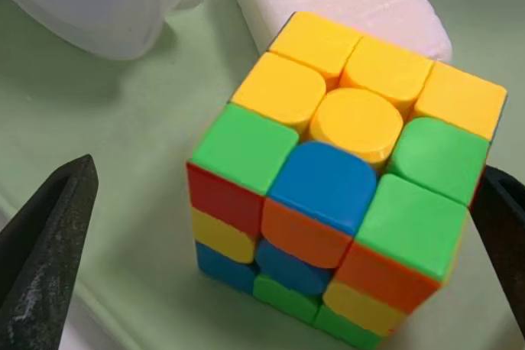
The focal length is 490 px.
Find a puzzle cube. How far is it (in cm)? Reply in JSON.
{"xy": [338, 160], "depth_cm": 10.0}
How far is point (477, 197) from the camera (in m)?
0.11
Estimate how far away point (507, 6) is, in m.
0.21
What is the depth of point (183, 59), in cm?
19.3
